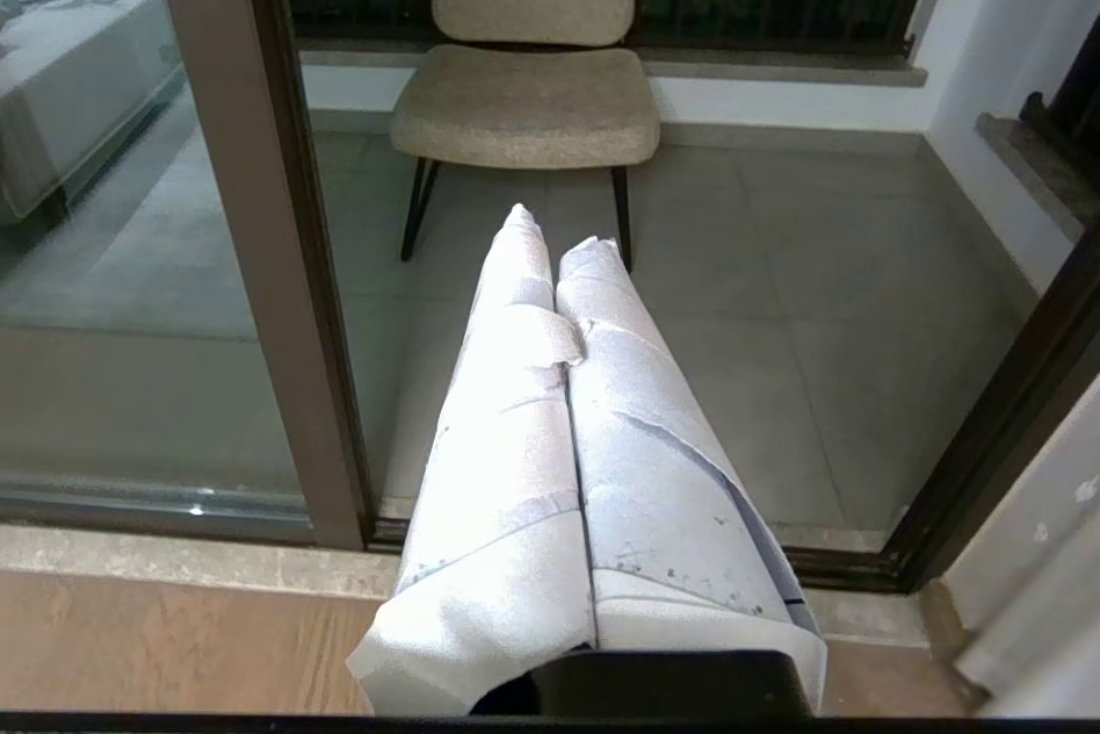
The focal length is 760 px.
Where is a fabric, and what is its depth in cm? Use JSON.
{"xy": [499, 108], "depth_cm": 180.7}
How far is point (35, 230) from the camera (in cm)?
93.9
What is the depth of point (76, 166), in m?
0.864
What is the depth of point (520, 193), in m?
2.158
